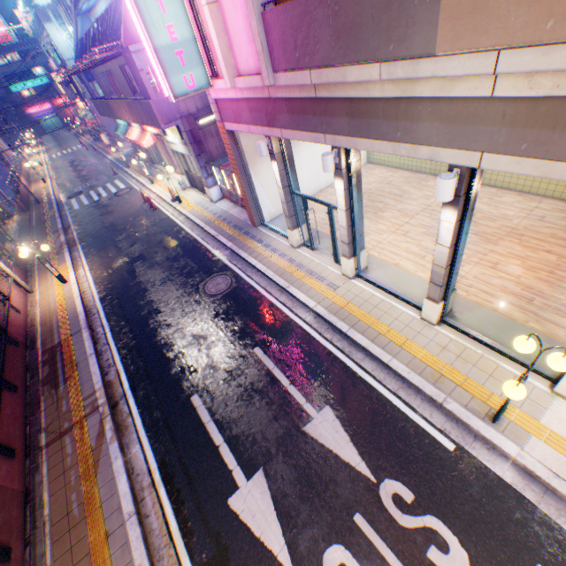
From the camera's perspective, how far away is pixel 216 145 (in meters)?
15.1

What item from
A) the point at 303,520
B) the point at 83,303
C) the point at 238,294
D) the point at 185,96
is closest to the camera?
the point at 303,520

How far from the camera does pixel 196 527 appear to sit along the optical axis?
564cm

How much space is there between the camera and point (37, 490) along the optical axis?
261 inches

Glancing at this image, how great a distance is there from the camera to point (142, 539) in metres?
5.51

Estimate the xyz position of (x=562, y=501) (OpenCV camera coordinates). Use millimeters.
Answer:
(4695, 3683, 4762)

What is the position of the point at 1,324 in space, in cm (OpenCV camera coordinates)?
(-1023, 149, 1028)

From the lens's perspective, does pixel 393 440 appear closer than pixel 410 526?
No

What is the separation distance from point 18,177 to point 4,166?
26.3m

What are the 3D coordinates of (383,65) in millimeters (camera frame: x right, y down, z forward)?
(1643, -3554, 4633)

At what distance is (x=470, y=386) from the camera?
621 cm

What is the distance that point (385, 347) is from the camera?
734cm

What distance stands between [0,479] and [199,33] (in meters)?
12.3

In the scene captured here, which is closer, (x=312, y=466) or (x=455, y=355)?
(x=312, y=466)

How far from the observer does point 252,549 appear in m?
5.21

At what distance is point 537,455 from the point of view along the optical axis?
16.8 feet

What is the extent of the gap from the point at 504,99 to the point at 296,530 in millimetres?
7742

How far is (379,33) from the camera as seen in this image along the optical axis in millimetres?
4402

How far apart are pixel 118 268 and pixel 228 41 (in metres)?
10.7

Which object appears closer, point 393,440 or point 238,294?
point 393,440

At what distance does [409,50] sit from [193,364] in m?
8.68

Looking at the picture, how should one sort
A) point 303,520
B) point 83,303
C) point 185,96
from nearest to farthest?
point 303,520 < point 185,96 < point 83,303

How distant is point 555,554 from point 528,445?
4.94 feet
